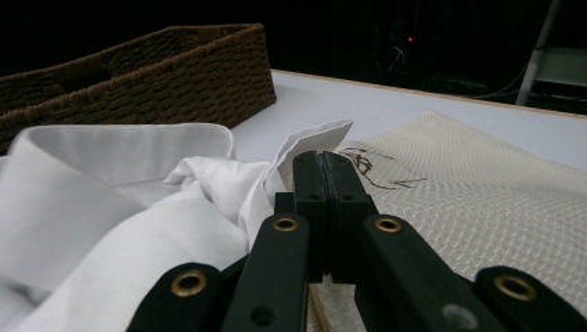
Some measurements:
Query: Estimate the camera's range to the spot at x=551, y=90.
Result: approximately 143.6 cm
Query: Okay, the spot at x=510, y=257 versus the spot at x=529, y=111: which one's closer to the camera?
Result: the spot at x=510, y=257
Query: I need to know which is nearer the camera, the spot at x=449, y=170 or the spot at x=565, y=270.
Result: the spot at x=565, y=270
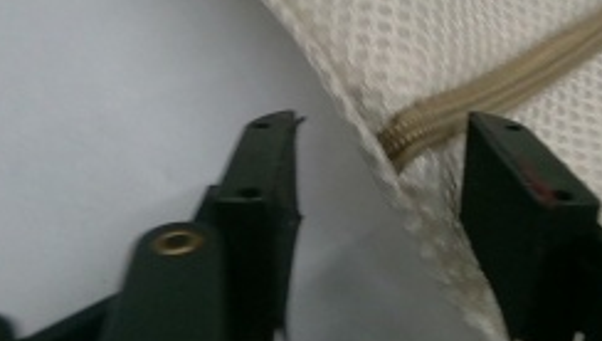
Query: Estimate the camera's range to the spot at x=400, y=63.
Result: approximately 12.5 cm
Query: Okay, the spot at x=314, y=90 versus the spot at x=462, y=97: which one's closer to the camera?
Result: the spot at x=462, y=97
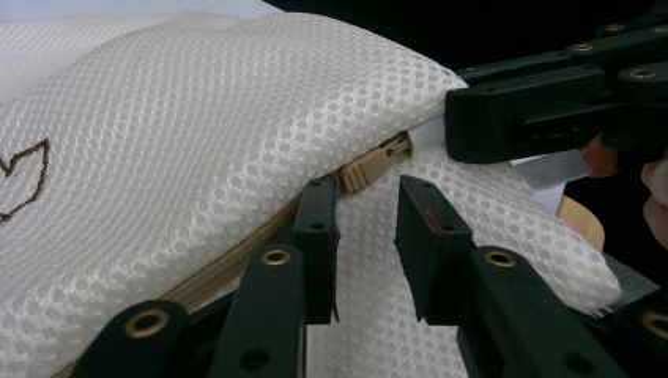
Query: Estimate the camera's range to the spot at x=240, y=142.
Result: approximately 12.1 cm
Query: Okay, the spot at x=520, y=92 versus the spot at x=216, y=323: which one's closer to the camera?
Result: the spot at x=216, y=323
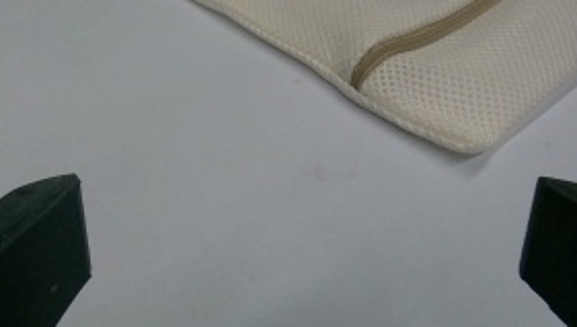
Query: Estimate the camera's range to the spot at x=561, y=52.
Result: approximately 25.5 cm
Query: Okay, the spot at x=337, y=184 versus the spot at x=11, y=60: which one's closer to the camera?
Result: the spot at x=337, y=184
